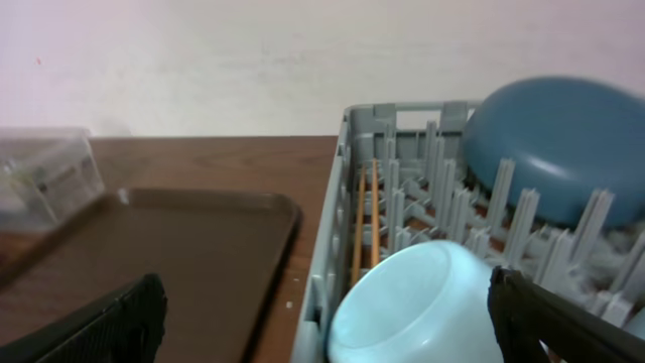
Is the upturned light-blue bowl at (x=413, y=303) left or right of the robot hand?
[A] right
[B] left
A
How far must you still advance to be level with the upturned light-blue bowl at (x=413, y=303)?
[A] 34 millimetres
[B] 59 millimetres
[C] 19 millimetres
B
From the end effector's own viewpoint, up or down to point at the upturned light-blue bowl at (x=413, y=303)?
[A] up
[B] down
B
